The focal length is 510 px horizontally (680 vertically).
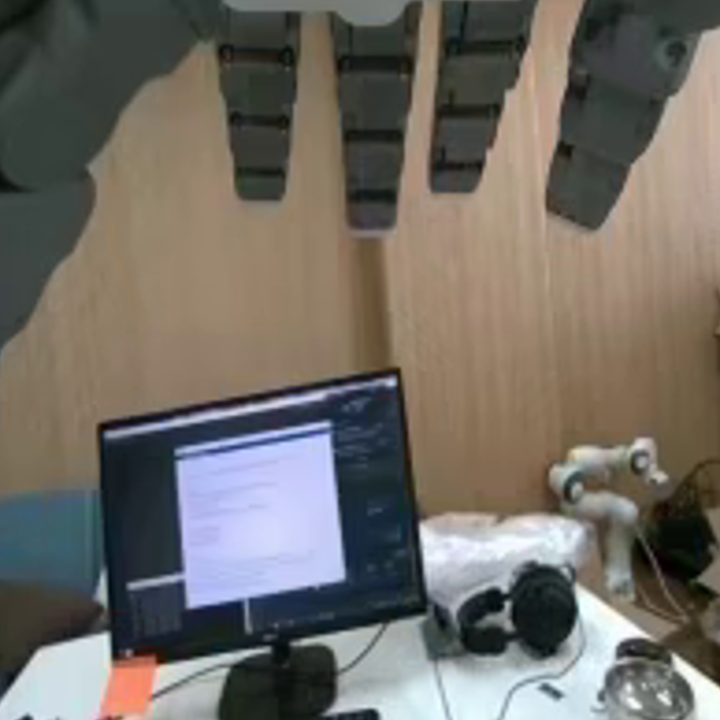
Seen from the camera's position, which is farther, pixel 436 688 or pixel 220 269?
pixel 220 269

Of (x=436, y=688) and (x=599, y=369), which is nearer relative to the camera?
(x=436, y=688)

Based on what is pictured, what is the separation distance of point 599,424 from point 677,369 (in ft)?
1.78

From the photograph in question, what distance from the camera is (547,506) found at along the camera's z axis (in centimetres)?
266.8

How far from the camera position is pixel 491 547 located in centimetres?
98.6

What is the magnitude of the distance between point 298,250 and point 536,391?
4.422ft

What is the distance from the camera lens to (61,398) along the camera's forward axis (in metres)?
2.39

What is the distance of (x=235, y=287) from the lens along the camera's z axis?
254.1 centimetres

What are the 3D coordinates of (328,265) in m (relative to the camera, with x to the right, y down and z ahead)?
(-0.164, -0.366, 2.620)

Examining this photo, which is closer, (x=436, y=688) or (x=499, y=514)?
(x=436, y=688)

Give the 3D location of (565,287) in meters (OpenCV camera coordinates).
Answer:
(1.098, -0.291, 2.749)

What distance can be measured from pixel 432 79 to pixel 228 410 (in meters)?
2.08

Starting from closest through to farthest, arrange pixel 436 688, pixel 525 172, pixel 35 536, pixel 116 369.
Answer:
pixel 436 688
pixel 35 536
pixel 116 369
pixel 525 172

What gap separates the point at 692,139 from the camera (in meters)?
2.92

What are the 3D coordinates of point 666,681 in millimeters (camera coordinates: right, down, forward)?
(424, 336, 709)

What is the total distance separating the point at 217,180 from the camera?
8.283 ft

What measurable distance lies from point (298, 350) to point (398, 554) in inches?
69.81

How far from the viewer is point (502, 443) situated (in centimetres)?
262.3

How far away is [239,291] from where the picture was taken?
254.4 centimetres

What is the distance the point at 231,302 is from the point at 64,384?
2.794 ft

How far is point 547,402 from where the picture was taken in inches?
105.91

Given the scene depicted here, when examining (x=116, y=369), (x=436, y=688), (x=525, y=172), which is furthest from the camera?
(x=525, y=172)

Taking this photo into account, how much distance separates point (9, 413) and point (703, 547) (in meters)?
3.50
